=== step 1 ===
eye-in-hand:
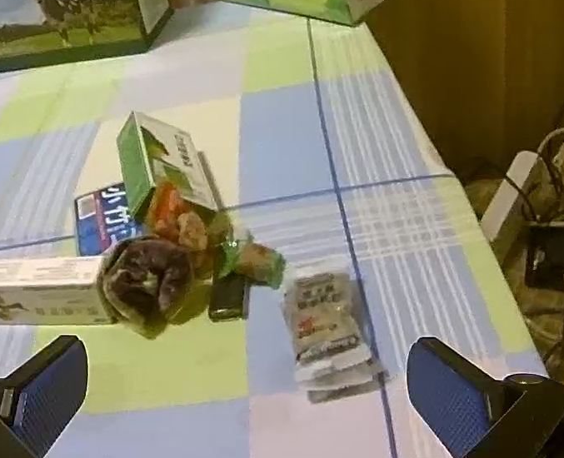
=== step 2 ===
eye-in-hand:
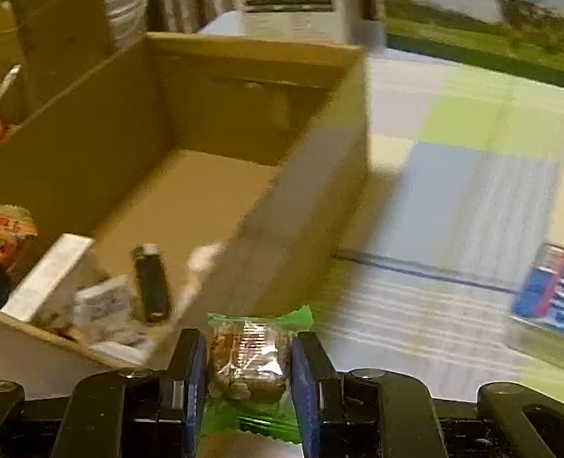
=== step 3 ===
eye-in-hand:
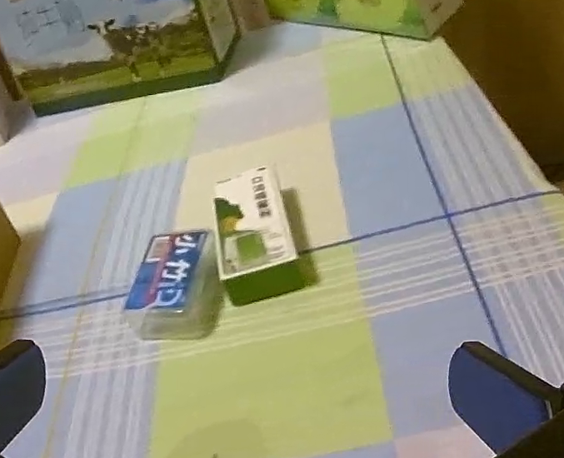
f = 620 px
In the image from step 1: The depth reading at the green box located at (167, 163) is 45.8 cm.
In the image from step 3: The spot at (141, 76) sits 73.1 cm from the camera.
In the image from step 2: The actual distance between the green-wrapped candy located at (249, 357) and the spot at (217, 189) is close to 43.9 cm.
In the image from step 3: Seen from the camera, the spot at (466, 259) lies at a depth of 42.4 cm.
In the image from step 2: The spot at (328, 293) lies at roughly 46.0 cm from the camera.
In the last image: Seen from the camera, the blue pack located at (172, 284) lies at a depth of 43.6 cm.
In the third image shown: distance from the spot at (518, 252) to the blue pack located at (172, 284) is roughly 24.4 cm
